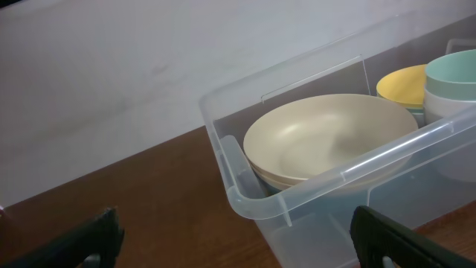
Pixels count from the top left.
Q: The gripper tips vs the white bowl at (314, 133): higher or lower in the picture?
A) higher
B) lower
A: B) lower
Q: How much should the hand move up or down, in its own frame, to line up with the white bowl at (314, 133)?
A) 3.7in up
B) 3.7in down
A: B) 3.7in down
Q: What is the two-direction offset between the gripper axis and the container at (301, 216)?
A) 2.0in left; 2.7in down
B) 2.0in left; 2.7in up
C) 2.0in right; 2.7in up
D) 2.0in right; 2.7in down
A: D) 2.0in right; 2.7in down
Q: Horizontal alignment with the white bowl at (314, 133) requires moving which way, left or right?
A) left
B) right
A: B) right
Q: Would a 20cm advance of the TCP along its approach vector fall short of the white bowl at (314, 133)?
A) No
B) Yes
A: B) Yes
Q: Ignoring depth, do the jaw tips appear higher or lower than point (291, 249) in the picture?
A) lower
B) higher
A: B) higher
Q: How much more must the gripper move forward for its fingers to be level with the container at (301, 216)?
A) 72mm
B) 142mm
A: A) 72mm
